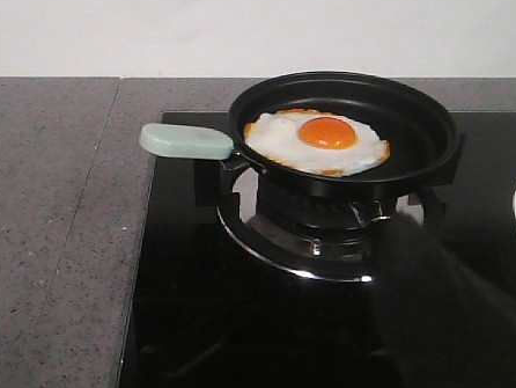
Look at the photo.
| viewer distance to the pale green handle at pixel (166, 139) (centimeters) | 36 |
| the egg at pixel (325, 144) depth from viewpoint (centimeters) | 42 |
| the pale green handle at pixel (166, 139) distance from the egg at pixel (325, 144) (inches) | 5 |
